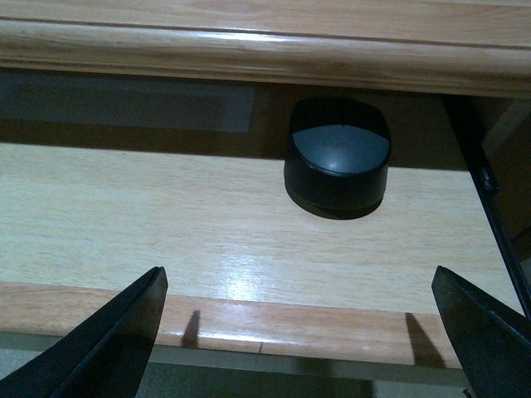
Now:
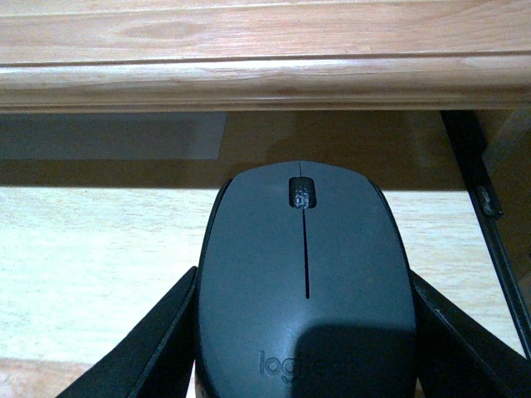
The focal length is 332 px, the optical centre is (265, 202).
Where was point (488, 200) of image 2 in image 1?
[487, 178]
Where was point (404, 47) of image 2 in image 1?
[437, 37]
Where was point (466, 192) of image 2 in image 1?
[468, 172]
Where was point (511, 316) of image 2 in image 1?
[506, 270]
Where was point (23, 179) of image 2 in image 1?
[60, 140]
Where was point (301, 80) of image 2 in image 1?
[352, 57]
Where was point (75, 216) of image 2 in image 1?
[116, 175]
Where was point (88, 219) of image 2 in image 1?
[128, 178]
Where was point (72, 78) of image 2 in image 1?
[147, 39]
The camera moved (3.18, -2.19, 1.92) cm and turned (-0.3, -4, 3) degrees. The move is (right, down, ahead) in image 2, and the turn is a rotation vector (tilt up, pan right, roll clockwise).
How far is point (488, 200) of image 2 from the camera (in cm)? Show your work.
In image 1: (487, 178)
Lens distortion: small
Without the rotation = (487, 178) rotated by (0.3, 4, -3) degrees = (521, 162)
Parallax in y = 162 - 200 = -38 px
Pixels from centre = 162 - 202 = -40 px
Depth = (focal length * move down - pixels from centre * move ahead) / parallax = (332 * (-2.19) - (-40) * 1.92) / (-38) = (-727.08 - (-76.8)) / (-38) = -650.28 / (-38) = 17.1 cm
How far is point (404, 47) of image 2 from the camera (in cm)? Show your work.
In image 1: (437, 37)
Lens distortion: small
Without the rotation = (437, 37) rotated by (0.3, 4, -3) degrees = (459, 19)
Parallax in x = 459 - 404 = 55 px
Pixels from centre = 459 - 265 = 194 px
Depth = (focal length * move right - pixels from centre * move ahead) / parallax = (332 * 3.18 - 194 * 1.92) / 55 = (1055.76 - 372.48) / 55 = 683.28 / 55 = 12.4 cm
